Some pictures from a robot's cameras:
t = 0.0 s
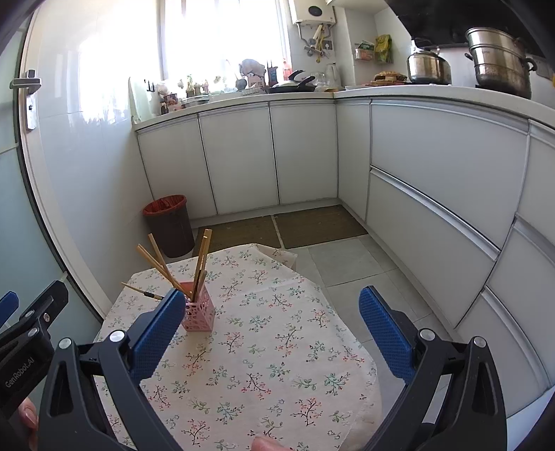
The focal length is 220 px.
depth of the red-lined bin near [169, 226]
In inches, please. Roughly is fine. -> 41 inches.
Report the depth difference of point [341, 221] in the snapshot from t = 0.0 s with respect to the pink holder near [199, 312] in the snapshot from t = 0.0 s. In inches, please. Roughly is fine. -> 36 inches.
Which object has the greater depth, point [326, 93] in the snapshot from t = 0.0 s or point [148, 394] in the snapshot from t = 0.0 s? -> Point [326, 93] in the snapshot from t = 0.0 s.
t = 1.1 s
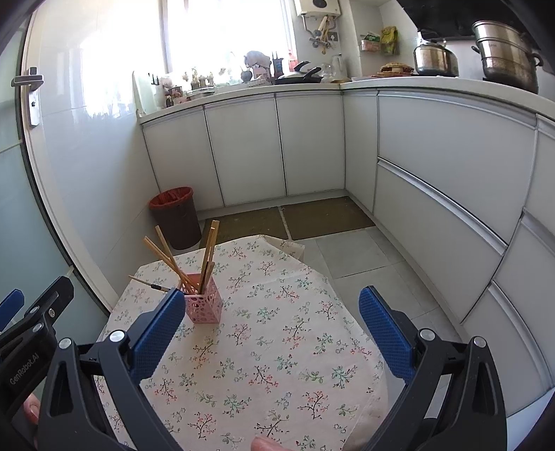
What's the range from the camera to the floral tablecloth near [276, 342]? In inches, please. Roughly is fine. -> 16 inches.
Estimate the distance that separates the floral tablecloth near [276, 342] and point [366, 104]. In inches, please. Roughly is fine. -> 41 inches.
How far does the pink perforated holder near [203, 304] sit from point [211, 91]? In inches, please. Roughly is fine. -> 60 inches.
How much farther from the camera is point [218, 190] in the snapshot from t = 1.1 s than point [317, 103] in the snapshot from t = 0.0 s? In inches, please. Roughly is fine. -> 8 inches.
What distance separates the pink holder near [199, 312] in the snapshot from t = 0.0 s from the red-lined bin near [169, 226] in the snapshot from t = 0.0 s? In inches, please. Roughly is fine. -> 31 inches.
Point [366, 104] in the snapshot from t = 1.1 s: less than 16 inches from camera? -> No.
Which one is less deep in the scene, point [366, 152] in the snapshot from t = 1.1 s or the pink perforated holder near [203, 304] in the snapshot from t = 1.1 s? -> The pink perforated holder near [203, 304] in the snapshot from t = 1.1 s.
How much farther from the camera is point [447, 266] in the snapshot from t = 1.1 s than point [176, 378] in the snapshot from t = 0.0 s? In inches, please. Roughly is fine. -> 9 inches.
